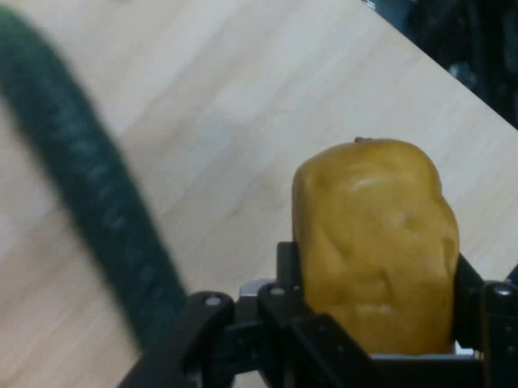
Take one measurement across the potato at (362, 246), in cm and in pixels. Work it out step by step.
True span ~ 4.5 cm
Edge pixels: (299, 246), (458, 246)
Apparent span = 458 - 299 = 159 px
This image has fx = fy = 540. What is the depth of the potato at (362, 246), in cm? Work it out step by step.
Distance = focal length * true span / apparent span = 540 * 4.5 / 159 = 15.3 cm
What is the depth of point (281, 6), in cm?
32.0
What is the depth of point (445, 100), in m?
0.318
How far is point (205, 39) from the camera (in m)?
0.315
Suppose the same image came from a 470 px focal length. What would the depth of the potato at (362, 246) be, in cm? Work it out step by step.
Distance = focal length * true span / apparent span = 470 * 4.5 / 159 = 13.3 cm
